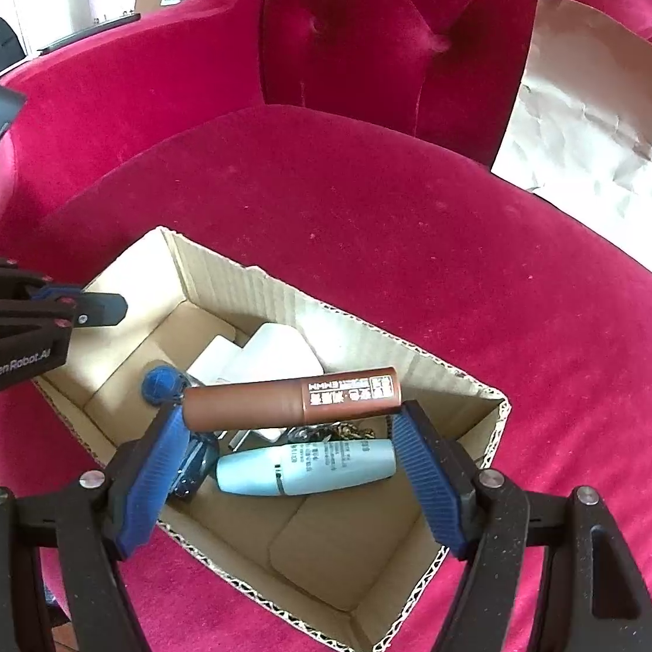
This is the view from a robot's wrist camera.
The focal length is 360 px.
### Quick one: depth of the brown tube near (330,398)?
It's about 0.102 metres away.

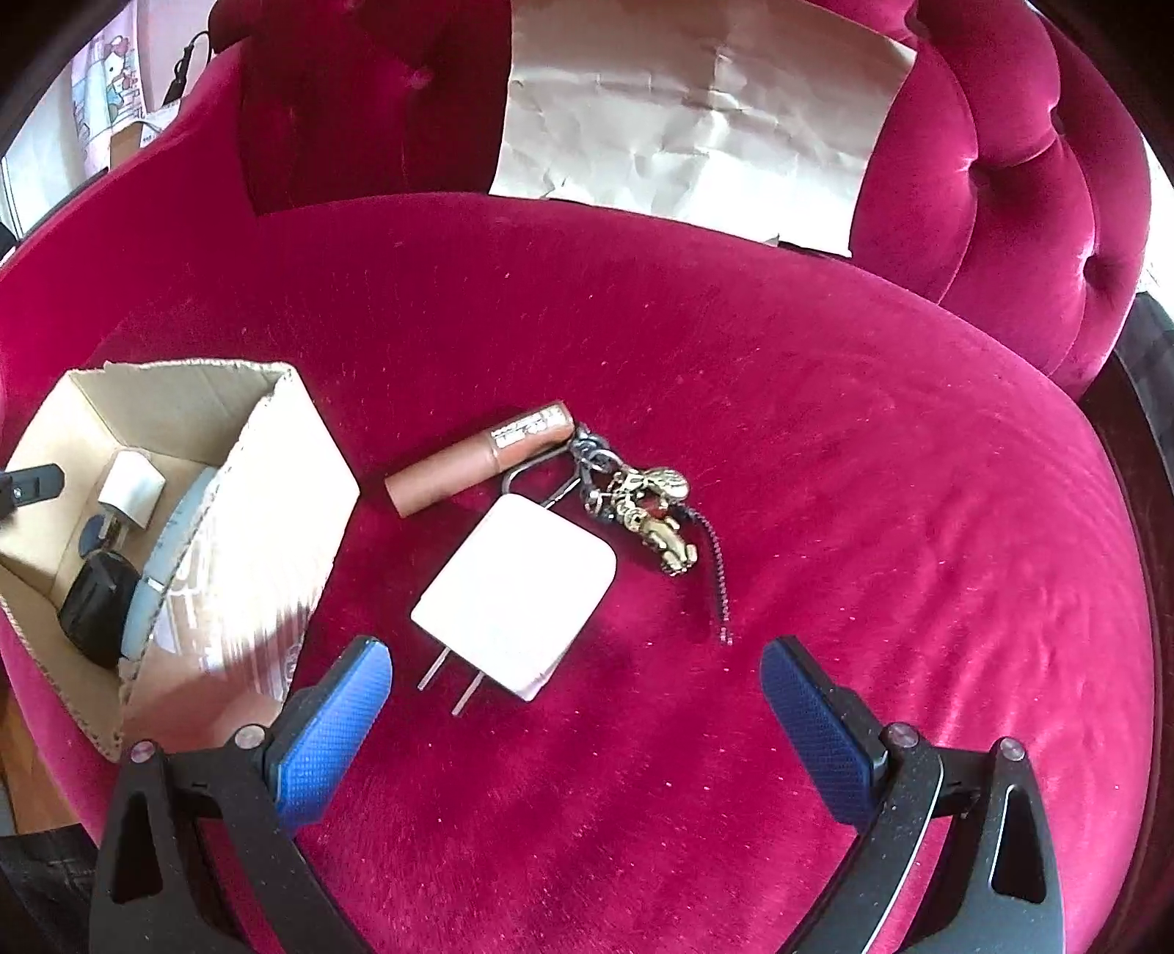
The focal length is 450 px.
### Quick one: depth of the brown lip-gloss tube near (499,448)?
It's about 0.160 metres away.

